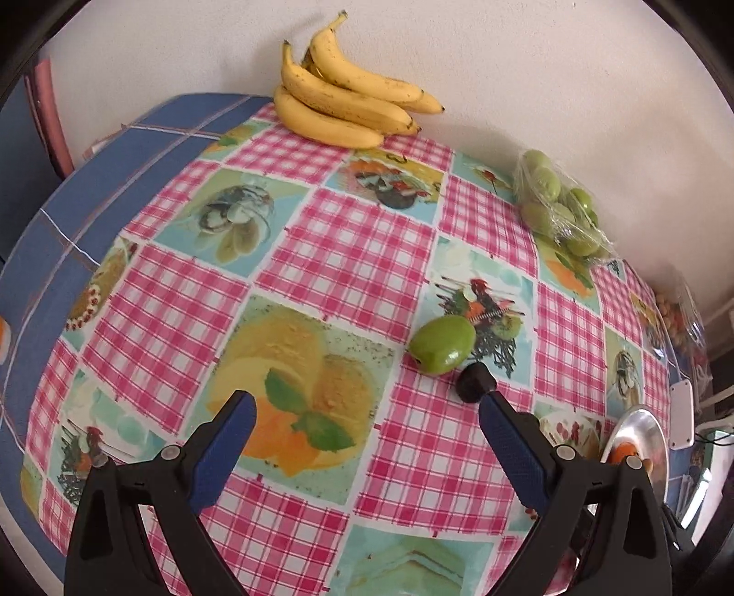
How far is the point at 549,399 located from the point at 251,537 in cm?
25.9

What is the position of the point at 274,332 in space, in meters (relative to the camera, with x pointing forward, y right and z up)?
(0.190, -0.064, -0.012)

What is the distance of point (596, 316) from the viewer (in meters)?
0.265

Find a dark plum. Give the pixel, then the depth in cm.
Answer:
[471, 382], 18.1 cm

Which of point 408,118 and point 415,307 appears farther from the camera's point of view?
point 408,118

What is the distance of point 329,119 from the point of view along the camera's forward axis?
0.279m

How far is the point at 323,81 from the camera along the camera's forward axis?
9.97 inches

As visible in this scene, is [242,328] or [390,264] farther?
[390,264]

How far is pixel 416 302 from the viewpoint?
0.730 feet

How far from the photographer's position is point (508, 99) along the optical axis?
0.867 ft

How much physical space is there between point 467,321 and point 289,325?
5.00 inches

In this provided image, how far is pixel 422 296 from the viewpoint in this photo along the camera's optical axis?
0.226 meters

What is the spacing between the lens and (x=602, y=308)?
27.2 centimetres

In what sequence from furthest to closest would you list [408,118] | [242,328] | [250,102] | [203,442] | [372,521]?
1. [250,102]
2. [408,118]
3. [242,328]
4. [372,521]
5. [203,442]

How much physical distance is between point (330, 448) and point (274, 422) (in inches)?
1.56

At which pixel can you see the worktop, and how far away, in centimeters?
(348,256), 22.9 centimeters

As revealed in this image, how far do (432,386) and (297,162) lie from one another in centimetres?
26.6

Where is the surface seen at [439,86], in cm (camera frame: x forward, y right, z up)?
(28.4, 10.2, 31.7)

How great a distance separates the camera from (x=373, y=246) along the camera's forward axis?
238mm
